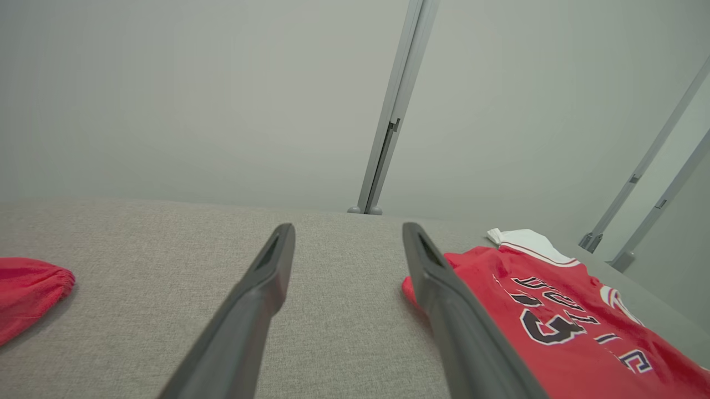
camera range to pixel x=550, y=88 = 0.763 m
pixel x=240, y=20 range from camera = 0.523 m
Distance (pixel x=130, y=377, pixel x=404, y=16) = 0.733 m
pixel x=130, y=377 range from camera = 0.180 m
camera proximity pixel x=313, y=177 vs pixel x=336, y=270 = Pixel x=336, y=270
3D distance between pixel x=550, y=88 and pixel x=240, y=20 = 0.824 m
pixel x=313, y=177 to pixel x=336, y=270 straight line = 0.440 m
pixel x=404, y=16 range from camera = 0.592 m
